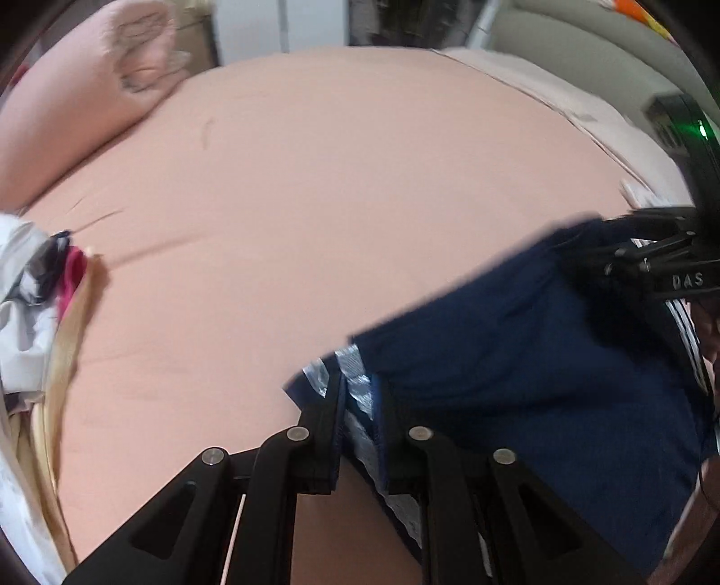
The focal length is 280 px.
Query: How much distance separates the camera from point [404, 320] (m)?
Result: Roughly 0.13 m
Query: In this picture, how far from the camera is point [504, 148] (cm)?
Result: Roughly 24 cm
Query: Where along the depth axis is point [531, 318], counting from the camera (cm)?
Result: Roughly 14 cm
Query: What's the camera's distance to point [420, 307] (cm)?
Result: Roughly 14 cm
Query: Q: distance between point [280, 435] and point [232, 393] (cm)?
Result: Roughly 5 cm
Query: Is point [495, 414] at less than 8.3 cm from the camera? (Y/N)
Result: N
